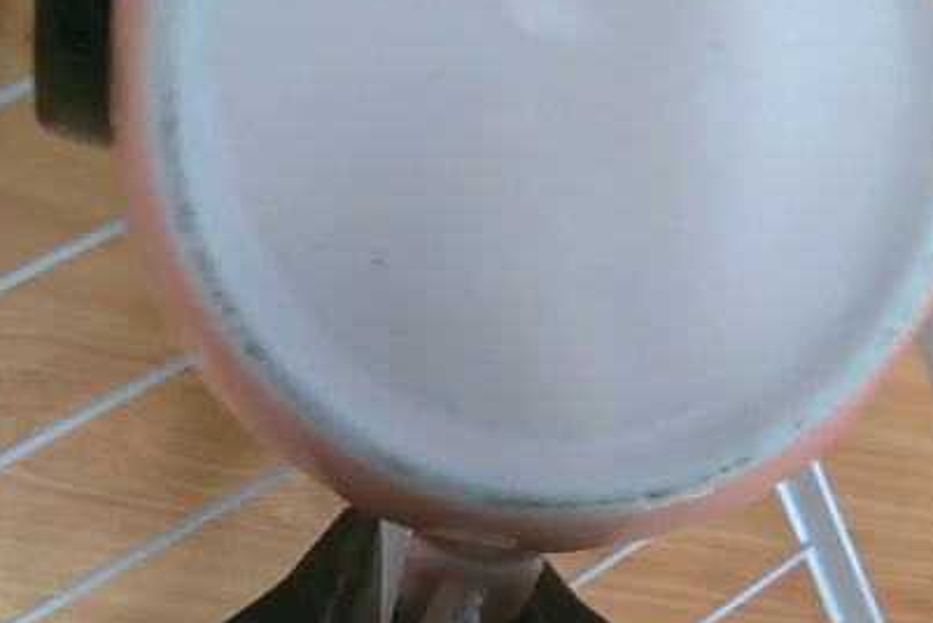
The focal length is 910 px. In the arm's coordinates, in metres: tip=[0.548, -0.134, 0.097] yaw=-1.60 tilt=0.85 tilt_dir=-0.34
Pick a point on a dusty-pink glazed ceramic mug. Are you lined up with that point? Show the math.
Dusty-pink glazed ceramic mug: at (553, 180)
Where the gripper would land if it went straight down: (336, 478)
Offset right in the picture ≈ -0.014 m (measured parallel to the ground, though from here the point appears right of the landing spot)
Offset up in the picture ≈ 0.045 m
Picture right, in the arm's axes = (cos(yaw), sin(yaw)) = (cos(-1.60), sin(-1.60)) = (-0.029, -1.000)
Picture up, in the arm's axes = (-sin(yaw), cos(yaw)) = (1.000, -0.029)
Move = offset right × picture right + offset up × picture up = -0.014 × (-0.029, -1.000) + 0.045 × (1.000, -0.029) = (0.045, 0.013) m
Target = tip + move = (0.548, -0.134) + (0.045, 0.013) = (0.593, -0.121) m
Length of the move = √(0.045² + 0.013²) = 0.047 m
Lined up (within 0.02 m)? 0.047 ≥ 0.02, so no
